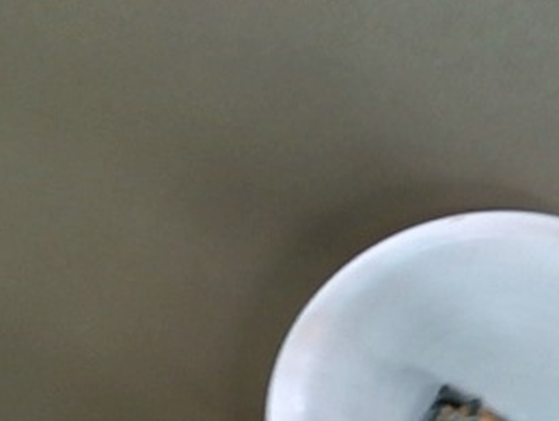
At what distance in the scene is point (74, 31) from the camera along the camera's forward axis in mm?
347

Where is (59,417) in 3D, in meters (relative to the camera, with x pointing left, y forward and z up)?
(0.098, 0.377, -0.093)

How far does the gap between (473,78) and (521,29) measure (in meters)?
0.025

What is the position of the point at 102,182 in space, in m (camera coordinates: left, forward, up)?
(0.072, 0.355, 0.011)

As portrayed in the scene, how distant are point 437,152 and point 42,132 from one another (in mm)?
162

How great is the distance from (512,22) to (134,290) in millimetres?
187

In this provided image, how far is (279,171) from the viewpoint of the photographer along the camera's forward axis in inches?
13.33

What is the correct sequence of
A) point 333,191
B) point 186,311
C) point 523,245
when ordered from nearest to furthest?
1. point 523,245
2. point 333,191
3. point 186,311

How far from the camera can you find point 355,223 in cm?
33.5

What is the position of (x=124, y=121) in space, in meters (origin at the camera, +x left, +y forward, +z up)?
(0.062, 0.348, 0.035)

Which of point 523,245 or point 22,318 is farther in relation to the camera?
point 22,318

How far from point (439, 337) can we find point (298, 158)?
0.300 feet

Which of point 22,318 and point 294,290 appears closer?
point 294,290

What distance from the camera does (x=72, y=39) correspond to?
34.7 centimetres

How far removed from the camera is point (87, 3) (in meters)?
0.344

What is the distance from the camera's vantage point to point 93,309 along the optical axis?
0.365 metres

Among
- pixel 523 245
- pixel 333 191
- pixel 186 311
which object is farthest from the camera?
pixel 186 311

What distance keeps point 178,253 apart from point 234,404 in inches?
2.75

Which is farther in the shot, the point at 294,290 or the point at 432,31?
the point at 294,290

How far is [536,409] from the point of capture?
32.8 centimetres

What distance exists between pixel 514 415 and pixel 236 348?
0.120 m

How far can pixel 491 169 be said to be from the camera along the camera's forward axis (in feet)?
1.053

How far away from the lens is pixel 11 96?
35.6 centimetres
